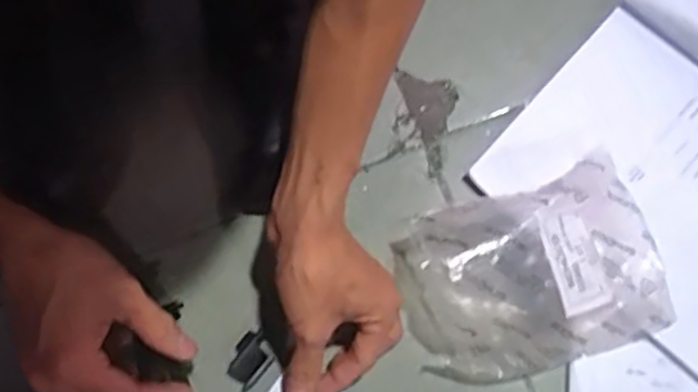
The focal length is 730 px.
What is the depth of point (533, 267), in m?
0.48
